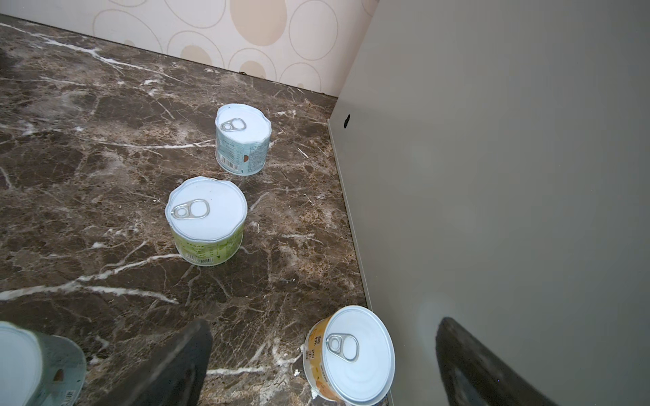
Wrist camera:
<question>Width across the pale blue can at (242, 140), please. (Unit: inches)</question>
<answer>2.8 inches.</answer>
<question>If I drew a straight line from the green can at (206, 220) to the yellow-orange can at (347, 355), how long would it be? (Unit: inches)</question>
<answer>7.2 inches.</answer>
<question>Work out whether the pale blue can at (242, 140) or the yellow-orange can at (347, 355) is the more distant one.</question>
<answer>The pale blue can.</answer>
